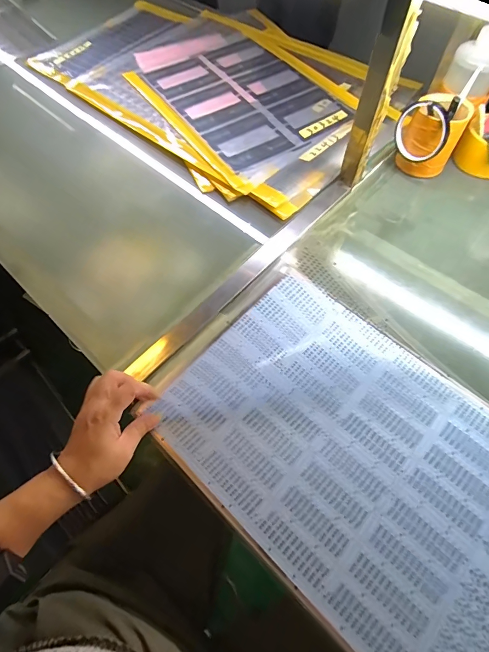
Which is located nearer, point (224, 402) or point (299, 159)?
point (224, 402)

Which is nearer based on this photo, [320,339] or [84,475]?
[84,475]

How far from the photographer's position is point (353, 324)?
1.468 ft

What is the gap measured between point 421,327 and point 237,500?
0.31 m

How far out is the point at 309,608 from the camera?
0.36 metres

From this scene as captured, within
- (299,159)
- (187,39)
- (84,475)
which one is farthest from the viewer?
(187,39)

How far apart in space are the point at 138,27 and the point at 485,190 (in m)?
0.88

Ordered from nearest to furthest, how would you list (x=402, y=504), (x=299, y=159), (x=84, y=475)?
(x=84, y=475), (x=402, y=504), (x=299, y=159)

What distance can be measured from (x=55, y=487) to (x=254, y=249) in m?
0.40

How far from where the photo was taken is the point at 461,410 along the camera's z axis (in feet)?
1.44

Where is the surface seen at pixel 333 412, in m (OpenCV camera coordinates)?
(0.106, 0.103, 0.439)

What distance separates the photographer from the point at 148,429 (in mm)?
422

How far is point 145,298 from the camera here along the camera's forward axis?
55.6 centimetres

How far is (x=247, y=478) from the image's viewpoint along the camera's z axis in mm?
410

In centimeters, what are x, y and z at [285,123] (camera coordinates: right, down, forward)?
(7.7, -38.6, 67.2)

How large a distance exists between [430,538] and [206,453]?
0.25m

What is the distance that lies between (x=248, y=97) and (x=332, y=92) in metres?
0.17

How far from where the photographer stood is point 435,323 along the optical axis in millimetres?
487

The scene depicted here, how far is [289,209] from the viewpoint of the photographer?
581mm

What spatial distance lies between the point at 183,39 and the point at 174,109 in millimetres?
298

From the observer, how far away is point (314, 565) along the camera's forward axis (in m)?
0.37

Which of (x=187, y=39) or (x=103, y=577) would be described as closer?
(x=103, y=577)

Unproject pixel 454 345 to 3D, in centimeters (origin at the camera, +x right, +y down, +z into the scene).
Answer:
(26.9, 2.5, 46.9)
